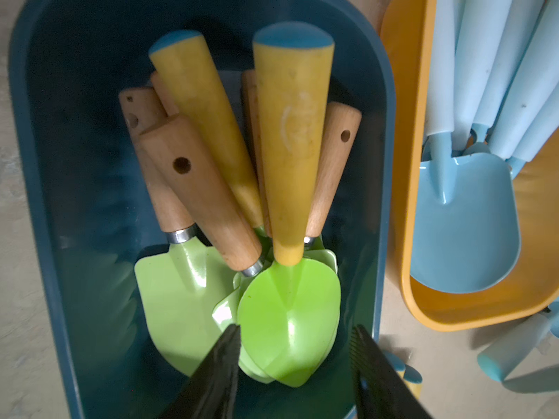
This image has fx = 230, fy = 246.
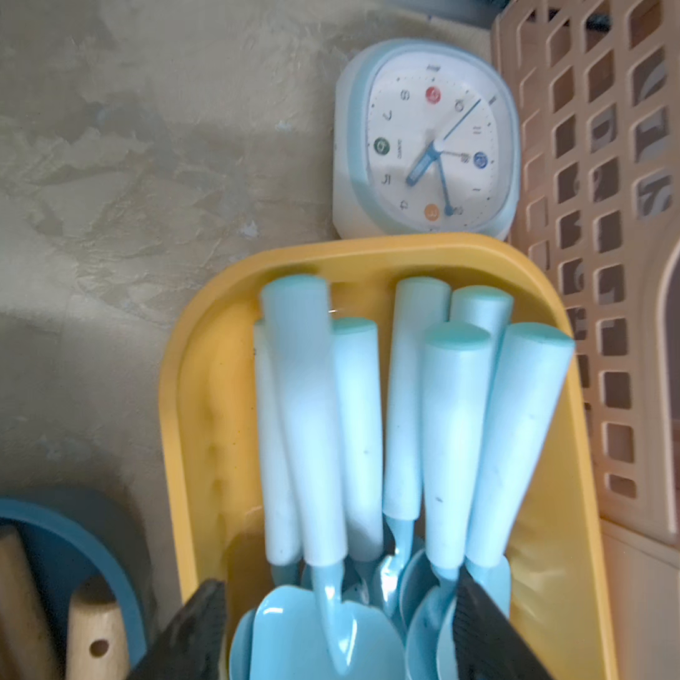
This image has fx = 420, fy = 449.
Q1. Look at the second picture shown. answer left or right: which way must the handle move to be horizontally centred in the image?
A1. left

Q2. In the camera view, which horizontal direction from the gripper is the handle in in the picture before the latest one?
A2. left

